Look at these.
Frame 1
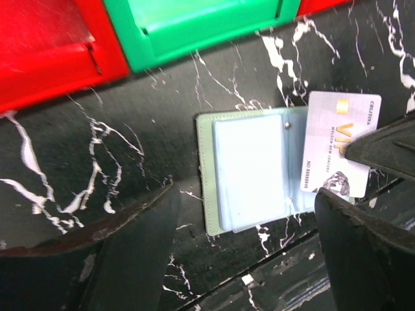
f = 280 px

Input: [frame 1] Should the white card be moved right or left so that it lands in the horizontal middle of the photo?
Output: left
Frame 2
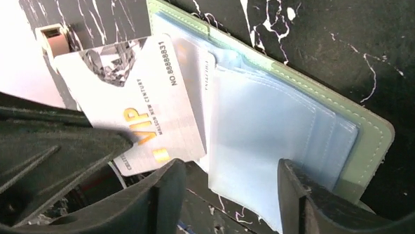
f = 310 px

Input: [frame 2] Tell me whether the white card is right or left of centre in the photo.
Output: left
